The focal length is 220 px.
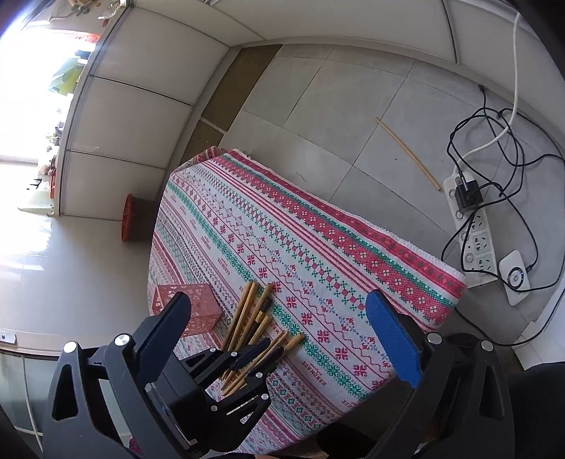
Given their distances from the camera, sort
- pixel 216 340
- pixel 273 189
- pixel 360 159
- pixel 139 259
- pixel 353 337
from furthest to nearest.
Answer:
pixel 139 259 → pixel 360 159 → pixel 216 340 → pixel 273 189 → pixel 353 337

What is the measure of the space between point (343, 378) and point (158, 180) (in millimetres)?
1344

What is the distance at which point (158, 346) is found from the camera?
72 millimetres

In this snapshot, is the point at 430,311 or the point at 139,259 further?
the point at 139,259

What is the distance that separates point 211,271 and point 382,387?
0.326 metres

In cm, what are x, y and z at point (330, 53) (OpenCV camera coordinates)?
(17.3, -60.7, 53.4)

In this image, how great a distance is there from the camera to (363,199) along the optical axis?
47.1cm

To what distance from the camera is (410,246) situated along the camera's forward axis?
188 mm

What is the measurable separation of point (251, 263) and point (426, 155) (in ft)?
1.374

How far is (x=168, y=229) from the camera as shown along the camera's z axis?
0.524 metres

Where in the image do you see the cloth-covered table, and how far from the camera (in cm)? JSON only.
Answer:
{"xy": [353, 247], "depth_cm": 21.3}

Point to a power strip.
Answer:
(473, 233)

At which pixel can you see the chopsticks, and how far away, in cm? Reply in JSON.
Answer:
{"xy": [254, 318], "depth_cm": 28.9}

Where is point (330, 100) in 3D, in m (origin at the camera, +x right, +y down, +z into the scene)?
(0.149, -0.387, 0.537)

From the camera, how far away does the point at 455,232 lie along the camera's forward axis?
324 mm

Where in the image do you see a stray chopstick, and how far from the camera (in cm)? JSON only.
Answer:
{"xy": [407, 151], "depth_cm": 39.8}

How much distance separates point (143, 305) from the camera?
796mm

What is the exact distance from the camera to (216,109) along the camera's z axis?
97.7 cm

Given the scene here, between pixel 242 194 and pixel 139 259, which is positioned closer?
pixel 242 194

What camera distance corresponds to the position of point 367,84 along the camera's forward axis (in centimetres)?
45.7

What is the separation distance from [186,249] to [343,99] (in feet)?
1.866
